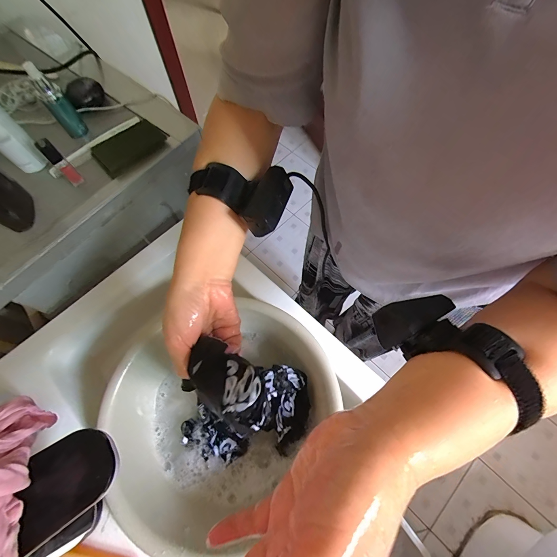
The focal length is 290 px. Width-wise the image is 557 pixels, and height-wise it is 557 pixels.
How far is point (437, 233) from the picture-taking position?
0.20 m

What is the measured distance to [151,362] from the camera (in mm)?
486

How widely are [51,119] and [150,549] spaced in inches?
27.16

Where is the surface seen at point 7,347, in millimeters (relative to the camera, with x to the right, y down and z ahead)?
(-469, 120, 494)

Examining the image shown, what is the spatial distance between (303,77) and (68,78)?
0.52 metres

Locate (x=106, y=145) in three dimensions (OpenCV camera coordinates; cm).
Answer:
(-29.1, -22.5, 48.3)

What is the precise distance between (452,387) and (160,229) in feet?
1.85

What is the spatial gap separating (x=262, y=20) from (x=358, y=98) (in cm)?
11.3

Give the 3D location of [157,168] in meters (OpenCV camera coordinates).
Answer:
(-0.204, -0.186, 0.483)

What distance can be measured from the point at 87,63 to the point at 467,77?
69.0 centimetres

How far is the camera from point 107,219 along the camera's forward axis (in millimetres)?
468

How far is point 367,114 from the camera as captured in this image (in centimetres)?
17.8

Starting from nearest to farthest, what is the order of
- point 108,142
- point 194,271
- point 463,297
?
point 194,271, point 463,297, point 108,142

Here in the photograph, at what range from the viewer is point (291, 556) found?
117mm

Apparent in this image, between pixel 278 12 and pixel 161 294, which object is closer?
pixel 278 12

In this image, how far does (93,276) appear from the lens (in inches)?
20.33

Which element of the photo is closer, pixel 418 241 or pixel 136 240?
pixel 418 241

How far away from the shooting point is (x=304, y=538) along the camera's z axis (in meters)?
0.12

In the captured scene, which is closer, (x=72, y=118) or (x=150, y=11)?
(x=72, y=118)

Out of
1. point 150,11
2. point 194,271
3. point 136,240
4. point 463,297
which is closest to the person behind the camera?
point 194,271

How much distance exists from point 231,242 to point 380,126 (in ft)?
0.55

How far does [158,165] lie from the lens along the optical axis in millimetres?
483

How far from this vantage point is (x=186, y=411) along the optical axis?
0.49m
